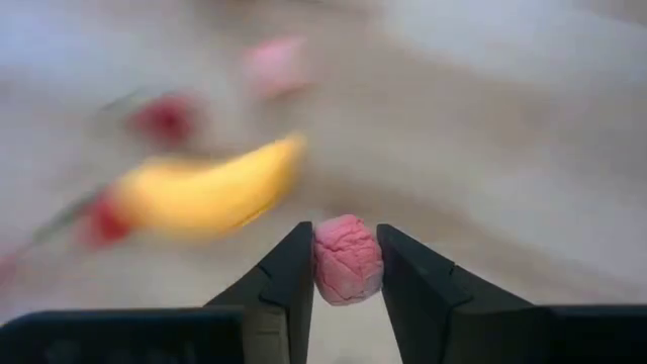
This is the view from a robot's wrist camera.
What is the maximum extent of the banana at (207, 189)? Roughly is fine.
Estimated 0.10 m.
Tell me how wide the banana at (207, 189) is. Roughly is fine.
roughly 0.04 m
